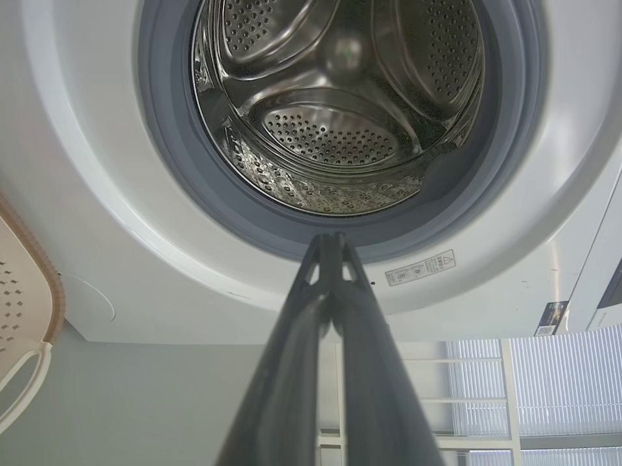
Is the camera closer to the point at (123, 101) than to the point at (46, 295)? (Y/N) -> Y
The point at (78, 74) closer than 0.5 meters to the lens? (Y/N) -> Y
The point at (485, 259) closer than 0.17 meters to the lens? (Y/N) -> N
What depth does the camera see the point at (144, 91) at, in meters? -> 0.29 meters
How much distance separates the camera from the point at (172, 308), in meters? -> 0.44 meters
